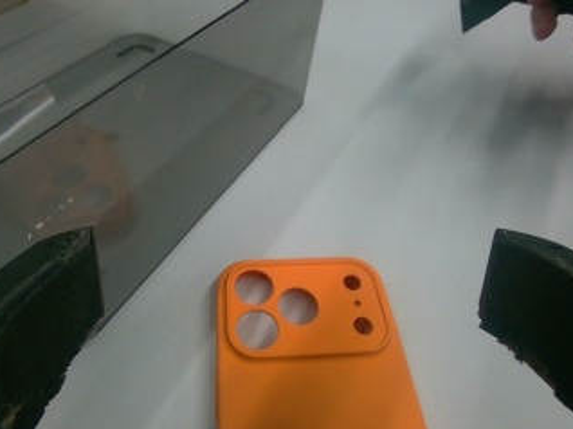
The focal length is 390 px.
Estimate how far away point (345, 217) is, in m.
0.214
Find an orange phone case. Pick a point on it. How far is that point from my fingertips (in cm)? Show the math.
Where the fingertips would meet: at (289, 242), depth ≈ 11.4 cm
Orange phone case: at (318, 381), depth ≈ 14.7 cm
Forward = object depth − fingertip depth = 14.7 − 11.4 = 3.3 cm
Right of the fingertips ≈ 1.4 cm
Down from the fingertips ≈ 5.5 cm
Total distance = √(forward² + right² + down²) = √(3.3² + 1.4² + 5.5²) = 6.6 cm
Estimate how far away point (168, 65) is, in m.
0.126
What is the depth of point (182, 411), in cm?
15.0
